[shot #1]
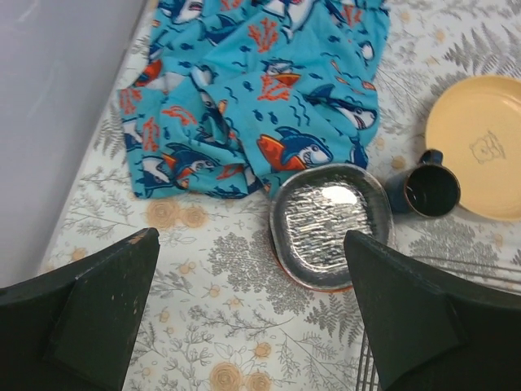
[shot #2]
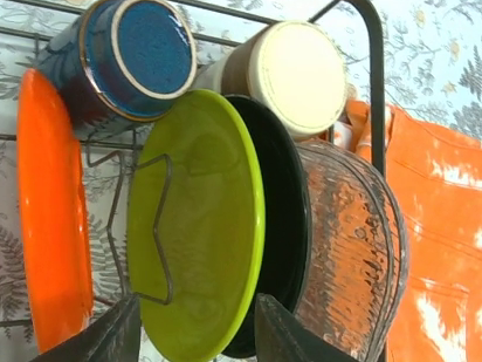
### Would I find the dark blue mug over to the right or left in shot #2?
left

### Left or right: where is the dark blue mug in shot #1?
right

